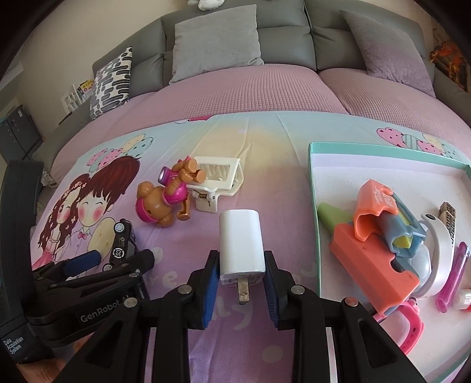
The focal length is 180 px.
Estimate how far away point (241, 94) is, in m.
0.353
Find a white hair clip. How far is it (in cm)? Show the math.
Position in the image: (216, 180)
Endpoints: (213, 212), (216, 157)
Apparent span = sqrt((216 - 213)^2 + (212 - 157)^2) = 55 px
True span ≈ 5.4 cm
Depth = focal length * true span / apparent span = 180 * 5.4 / 55 = 17.7 cm
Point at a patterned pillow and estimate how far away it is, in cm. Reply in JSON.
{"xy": [113, 82], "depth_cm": 63.7}
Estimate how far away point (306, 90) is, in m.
0.331
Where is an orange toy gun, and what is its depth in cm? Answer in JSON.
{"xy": [374, 259], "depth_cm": 8.0}
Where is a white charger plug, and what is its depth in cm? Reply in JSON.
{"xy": [241, 244], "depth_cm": 10.3}
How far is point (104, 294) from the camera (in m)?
0.074
